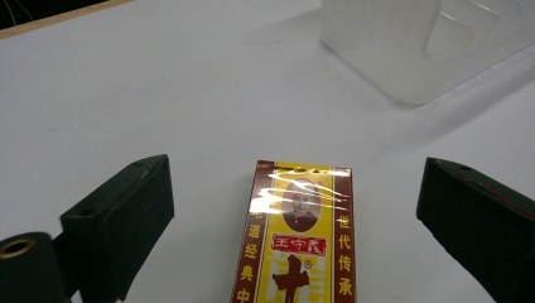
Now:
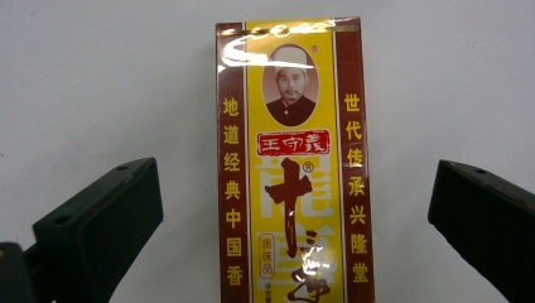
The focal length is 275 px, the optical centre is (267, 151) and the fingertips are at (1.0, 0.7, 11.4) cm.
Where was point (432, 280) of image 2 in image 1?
out of view
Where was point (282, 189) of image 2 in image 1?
[286, 278]
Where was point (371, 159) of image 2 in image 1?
[358, 270]
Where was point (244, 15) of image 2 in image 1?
[277, 159]
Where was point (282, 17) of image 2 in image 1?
[301, 162]
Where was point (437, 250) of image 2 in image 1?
out of view
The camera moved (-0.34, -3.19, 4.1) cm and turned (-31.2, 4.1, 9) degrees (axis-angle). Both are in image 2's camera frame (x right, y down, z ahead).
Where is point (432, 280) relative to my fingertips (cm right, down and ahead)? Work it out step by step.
Match in image 1: out of view, so can't triangulate
Estimated depth: about 12.9 cm
Right of the camera = (x - centre x) * depth / focal length = (432 - 267) * 12.9 / 275 = 7.7 cm
Down from the camera = (y - centre y) * depth / focal length = (280 - 151) * 12.9 / 275 = 6.1 cm
Offset = (right, down, depth) - fingertips = (7.7, 6.1, 12.9) - (1.0, 0.7, 11.4) = (6.7, 5.4, 1.5) cm
Is that point where the fingertips would close? no
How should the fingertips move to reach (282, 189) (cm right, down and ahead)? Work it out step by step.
Match in image 1: (286, 278)
Lens distortion: small
Corrected for the turn = (286, 278) rotated by (31.2, -4.1, -9) degrees = (272, 118)
Parallax in y = 118 - 189 = -71 px
Pixels from centre = 118 - 151 = -33 px
Depth = (focal length * move down - pixels from centre * move ahead) / parallax = (275 * (-3.19) - (-33) * 4.1) / (-71) = (-877.25 - (-135.3)) / (-71) = -741.95 / (-71) = 10.5 cm
Right of the camera = (x - centre x) * depth / focal length = (282 - 267) * 10.5 / 275 = 0.6 cm
Down from the camera = (y - centre y) * depth / focal length = (189 - 151) * 10.5 / 275 = 1.5 cm
Offset = (right, down, depth) - fingertips = (0.6, 1.5, 10.5) - (1.0, 0.7, 11.4) = (-0.4, 0.8, -0.9) cm
Is that point where the fingertips would close? yes
